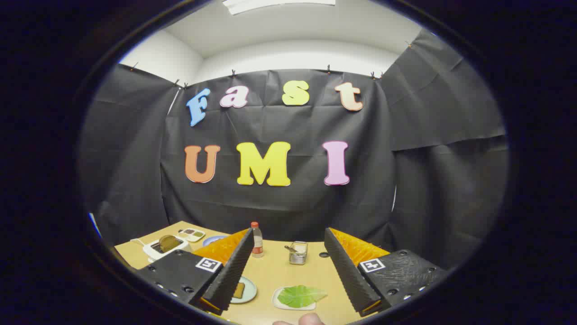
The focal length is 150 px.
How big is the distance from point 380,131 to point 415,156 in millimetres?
320

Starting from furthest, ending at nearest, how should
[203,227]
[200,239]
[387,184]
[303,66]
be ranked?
[303,66]
[203,227]
[387,184]
[200,239]

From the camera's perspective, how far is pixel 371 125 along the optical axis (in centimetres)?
84.8

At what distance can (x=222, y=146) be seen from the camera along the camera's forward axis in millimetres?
934

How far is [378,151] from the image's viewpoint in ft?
2.701

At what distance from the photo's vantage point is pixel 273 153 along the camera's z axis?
91.7cm

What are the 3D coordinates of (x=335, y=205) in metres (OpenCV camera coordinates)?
(0.276, 0.295, 0.878)

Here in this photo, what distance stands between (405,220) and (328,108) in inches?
38.28

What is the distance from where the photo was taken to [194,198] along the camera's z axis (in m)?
0.883

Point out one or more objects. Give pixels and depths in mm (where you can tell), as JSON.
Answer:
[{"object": "small dish", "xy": [193, 234], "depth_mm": 631}, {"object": "bottle", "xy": [257, 239]}, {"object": "toaster", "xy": [163, 247]}, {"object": "leaf", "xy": [299, 295]}, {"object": "metal holder", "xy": [300, 254], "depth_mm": 510}, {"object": "desk", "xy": [279, 271], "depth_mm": 452}]

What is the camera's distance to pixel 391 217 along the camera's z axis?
0.733 m

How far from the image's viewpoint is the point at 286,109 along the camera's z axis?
0.921 metres

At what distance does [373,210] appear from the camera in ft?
2.663

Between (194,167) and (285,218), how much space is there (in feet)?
2.578

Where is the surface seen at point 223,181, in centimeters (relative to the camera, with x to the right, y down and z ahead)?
(-47.7, 12.7, 92.1)

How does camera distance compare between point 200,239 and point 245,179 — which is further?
point 245,179

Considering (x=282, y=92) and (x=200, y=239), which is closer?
(x=200, y=239)

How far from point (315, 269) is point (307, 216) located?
44.5cm
